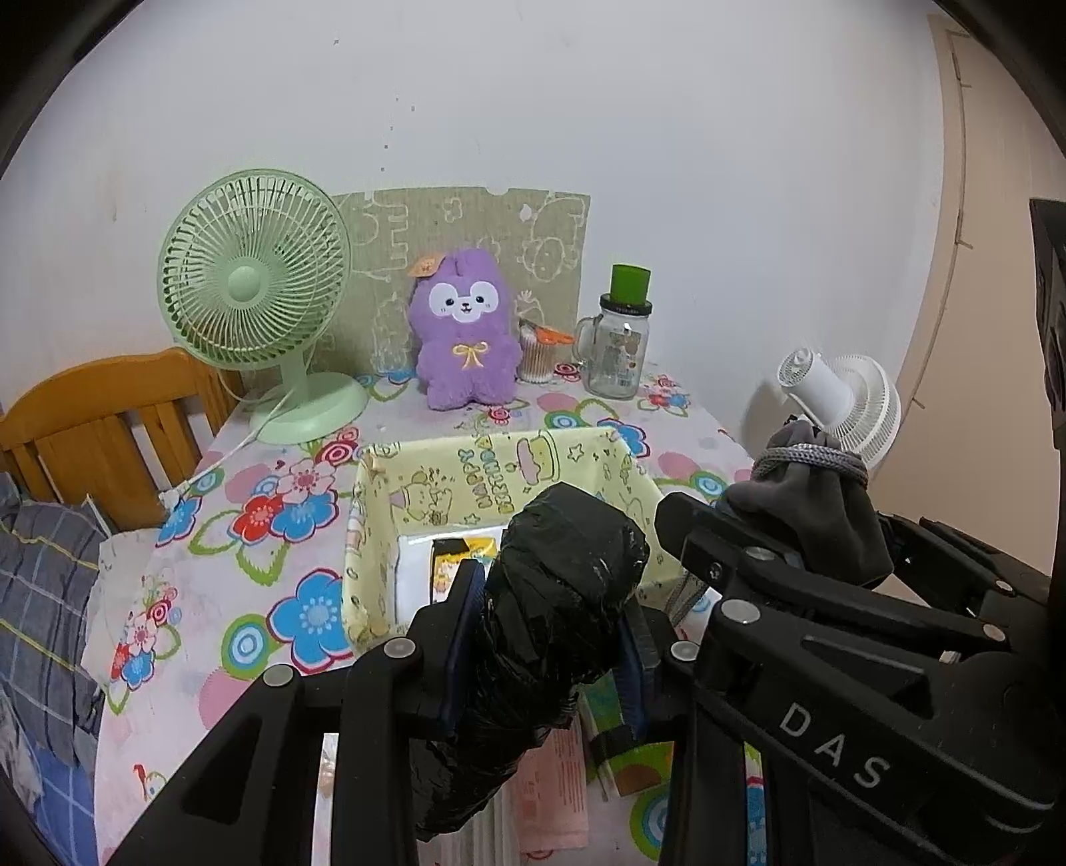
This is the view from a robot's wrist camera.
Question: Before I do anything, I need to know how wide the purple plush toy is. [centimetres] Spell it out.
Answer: Twelve centimetres.

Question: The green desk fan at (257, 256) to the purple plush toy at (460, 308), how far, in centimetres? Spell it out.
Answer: Twenty-seven centimetres.

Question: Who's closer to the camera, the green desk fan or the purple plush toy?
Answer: The green desk fan.

